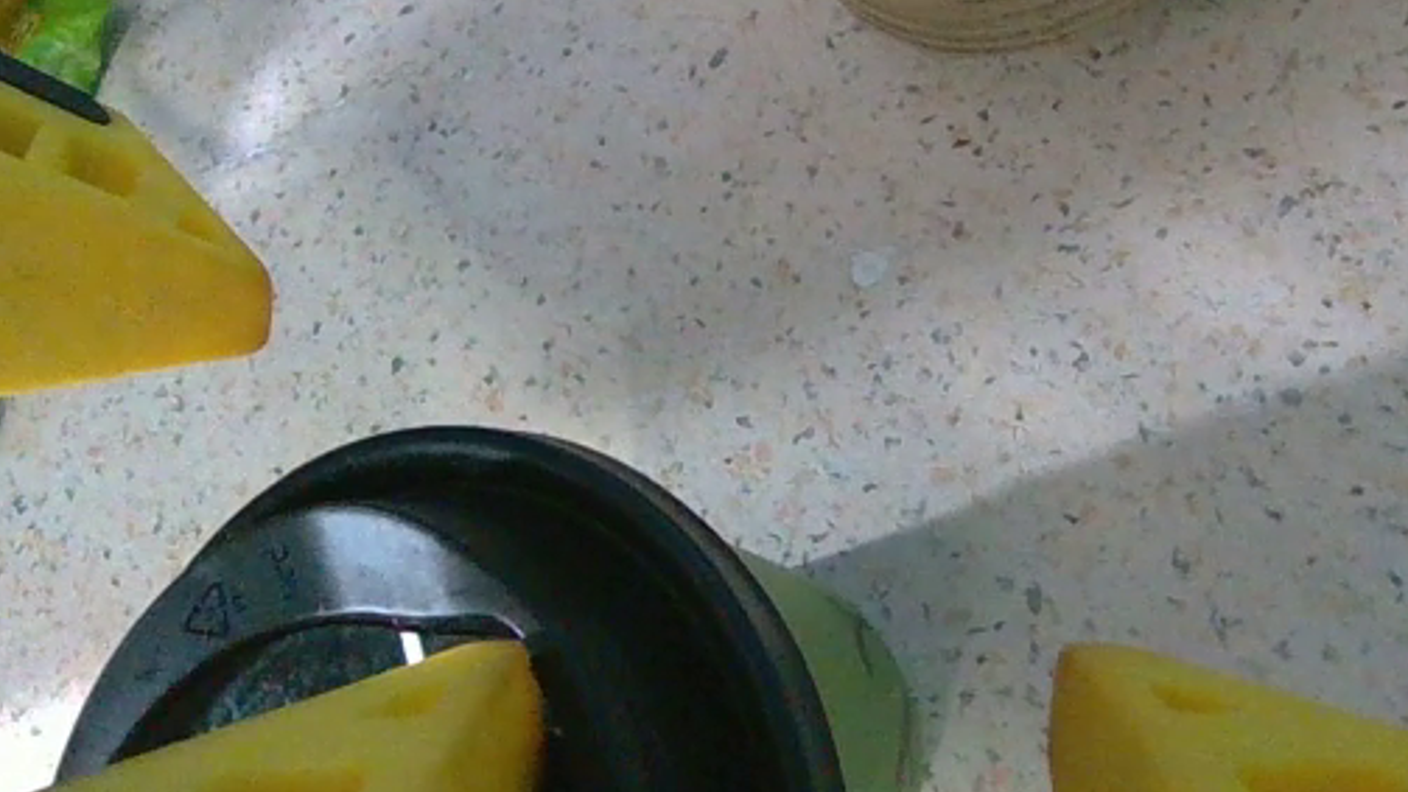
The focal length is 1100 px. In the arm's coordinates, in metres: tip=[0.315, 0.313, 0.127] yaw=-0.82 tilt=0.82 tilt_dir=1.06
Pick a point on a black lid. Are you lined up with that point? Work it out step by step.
Black lid: pixel (667, 703)
Going straight down, the gripper lands at: (830, 695)
Gap right in the picture ~ -0.013 m
Gap up in the picture ~ 0.000 m
Picture right, in the arm's axes = (cos(yaw), sin(yaw)) = (cos(-0.82), sin(-0.82)) = (0.682, -0.731)
Picture up, in the arm's axes = (-sin(yaw), cos(yaw)) = (0.731, 0.682)
Move = gap right * picture right + gap up * picture up = -0.013 * (0.682, -0.731) + 0.000 * (0.731, 0.682) = (-0.009, 0.010) m
Target = tip + move = (0.315, 0.313) + (-0.009, 0.010) = (0.306, 0.323) m
Length of the move = sqrt((-0.009)**2 + 0.010**2) = 0.013 m
Lined up (within 0.02 m)? 0.013 < 0.02, so yes
